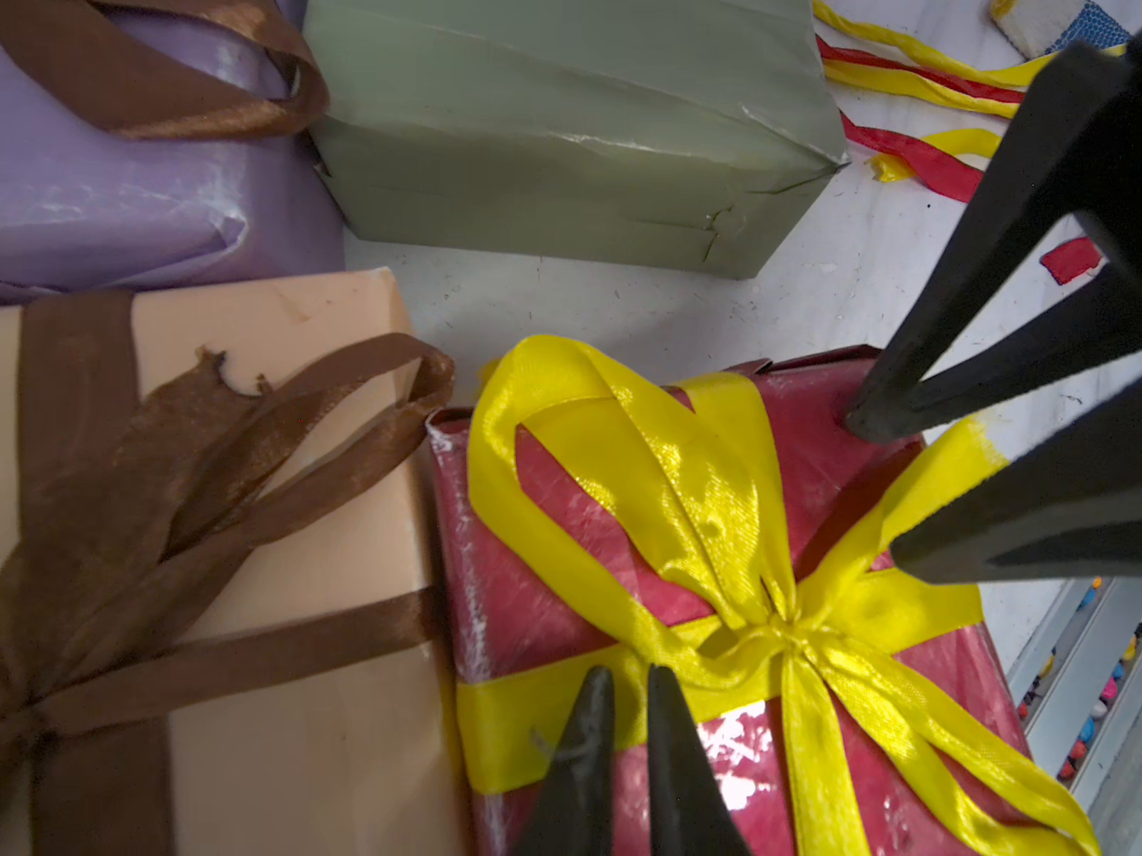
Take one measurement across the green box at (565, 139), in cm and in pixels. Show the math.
Actual size ≈ 16.8 cm
Opposite edges: (314, 139), (844, 139)
Size in pixels = 844 − 314 = 530 px
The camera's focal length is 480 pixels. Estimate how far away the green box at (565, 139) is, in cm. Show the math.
Depth = focal length × actual size / size in pixels = 480 × 16.8 / 530 = 15.2 cm
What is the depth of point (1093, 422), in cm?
7.0
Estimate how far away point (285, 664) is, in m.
0.098
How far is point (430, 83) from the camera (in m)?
0.140
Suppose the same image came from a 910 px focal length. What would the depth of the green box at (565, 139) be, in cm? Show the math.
Depth = focal length × actual size / size in pixels = 910 × 16.8 / 530 = 28.8 cm
